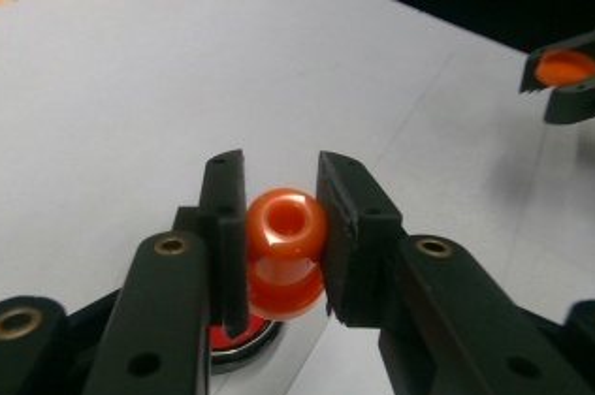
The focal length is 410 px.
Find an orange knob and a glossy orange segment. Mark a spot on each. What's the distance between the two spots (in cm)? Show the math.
Orange knob: at (287, 221), depth ≈ 10.2 cm
Glossy orange segment: at (567, 66), depth ≈ 22.0 cm
Gap in the image plane ≈ 18.5 cm
Depth gap = 22.0 - 10.2 = 11.8 cm
Distance = √(gap in the image plane² + depth gap²) = √(18.5² + 11.8²) = 21.9 cm
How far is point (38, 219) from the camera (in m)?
0.194
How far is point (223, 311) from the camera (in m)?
0.084
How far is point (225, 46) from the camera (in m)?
0.322
